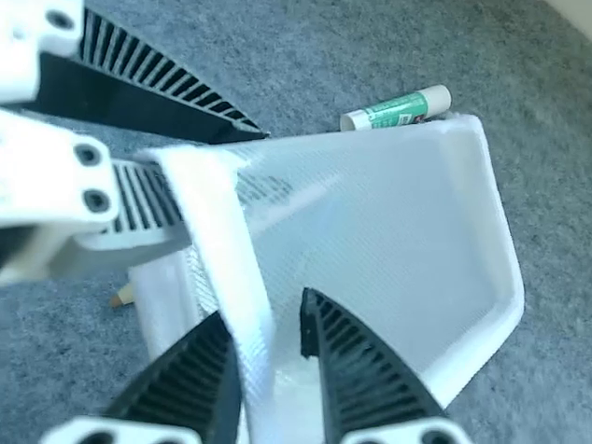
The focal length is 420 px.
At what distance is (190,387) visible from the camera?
88mm

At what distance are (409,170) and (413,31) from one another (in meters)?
0.181

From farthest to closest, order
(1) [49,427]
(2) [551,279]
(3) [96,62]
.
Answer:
1. (2) [551,279]
2. (1) [49,427]
3. (3) [96,62]

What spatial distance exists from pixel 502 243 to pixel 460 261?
0.041 metres

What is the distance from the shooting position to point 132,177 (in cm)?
11.2

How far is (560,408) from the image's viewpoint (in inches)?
9.55

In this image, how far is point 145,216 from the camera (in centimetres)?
11.0

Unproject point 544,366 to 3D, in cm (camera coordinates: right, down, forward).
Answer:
(15.1, 8.7, 25.1)

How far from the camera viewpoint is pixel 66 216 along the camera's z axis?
93 mm

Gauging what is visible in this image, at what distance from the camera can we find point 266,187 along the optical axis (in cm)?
16.2

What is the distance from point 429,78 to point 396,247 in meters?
0.182

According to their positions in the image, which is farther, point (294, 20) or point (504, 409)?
point (294, 20)

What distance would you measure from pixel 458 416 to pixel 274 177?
0.171 meters

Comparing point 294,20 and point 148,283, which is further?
point 294,20

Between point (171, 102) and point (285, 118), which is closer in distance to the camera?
point (171, 102)

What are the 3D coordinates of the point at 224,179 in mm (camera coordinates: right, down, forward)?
(-20, -12, 120)

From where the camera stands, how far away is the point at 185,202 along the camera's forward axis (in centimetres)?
10.9

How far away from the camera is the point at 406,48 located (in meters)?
0.334

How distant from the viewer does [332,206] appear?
0.610 ft

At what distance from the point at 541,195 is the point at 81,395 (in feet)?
1.028

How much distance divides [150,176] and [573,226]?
0.303m

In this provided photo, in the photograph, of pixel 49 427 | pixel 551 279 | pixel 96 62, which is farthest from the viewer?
pixel 551 279

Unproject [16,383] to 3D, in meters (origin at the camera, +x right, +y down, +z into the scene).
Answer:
(-0.127, 0.074, 0.195)
